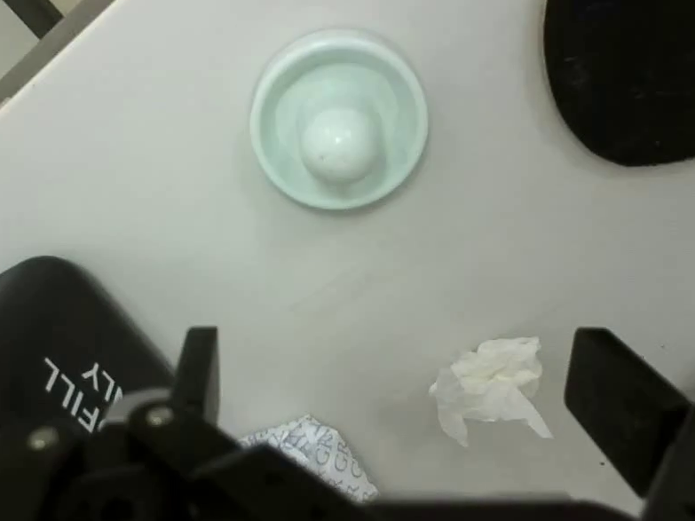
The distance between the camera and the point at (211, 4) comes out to 34.8 cm.
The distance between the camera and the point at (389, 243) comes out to 43.1 cm.
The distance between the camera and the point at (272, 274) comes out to 43.8 cm.
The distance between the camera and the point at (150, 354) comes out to 44.6 cm.
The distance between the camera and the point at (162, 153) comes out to 38.9 cm.
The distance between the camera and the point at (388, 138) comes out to 38.5 cm.
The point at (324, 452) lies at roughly 47.8 cm from the camera.
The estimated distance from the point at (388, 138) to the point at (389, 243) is 7.6 cm.
